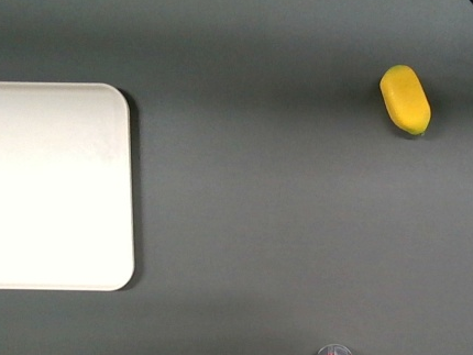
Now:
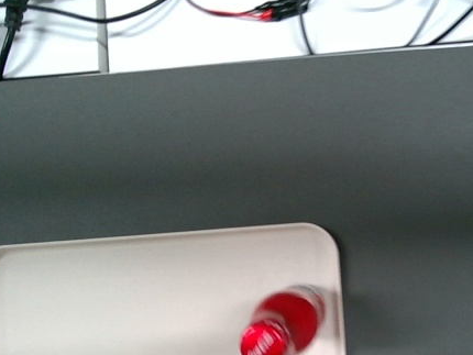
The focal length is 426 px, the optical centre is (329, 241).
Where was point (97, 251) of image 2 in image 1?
out of view
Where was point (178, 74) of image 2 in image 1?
out of view
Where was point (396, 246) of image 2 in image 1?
[177, 110]
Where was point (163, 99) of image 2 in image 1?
out of view
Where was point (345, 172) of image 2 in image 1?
[140, 45]
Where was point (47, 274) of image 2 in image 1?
out of view
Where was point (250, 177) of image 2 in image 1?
[63, 42]
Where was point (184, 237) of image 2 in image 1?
[8, 88]
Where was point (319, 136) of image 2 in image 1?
[120, 13]
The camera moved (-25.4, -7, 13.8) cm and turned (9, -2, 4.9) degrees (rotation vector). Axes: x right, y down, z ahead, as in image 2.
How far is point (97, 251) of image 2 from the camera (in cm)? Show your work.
Match in image 1: out of view, so can't triangulate
Estimated depth ≈ 43.7 cm
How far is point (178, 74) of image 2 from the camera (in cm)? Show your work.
Match in image 1: out of view, so can't triangulate
Estimated depth ≈ 44.5 cm
